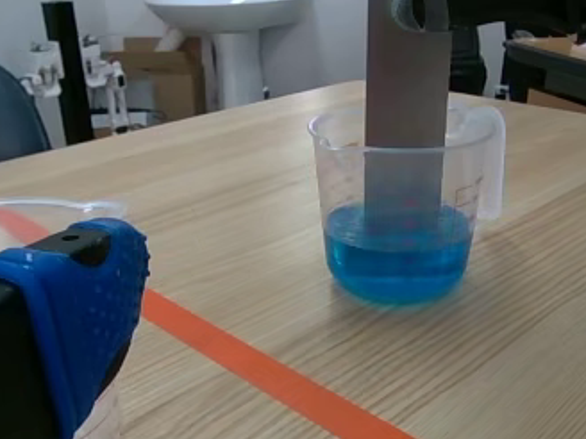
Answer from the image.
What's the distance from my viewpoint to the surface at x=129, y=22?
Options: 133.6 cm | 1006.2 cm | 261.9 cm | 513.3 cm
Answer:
261.9 cm
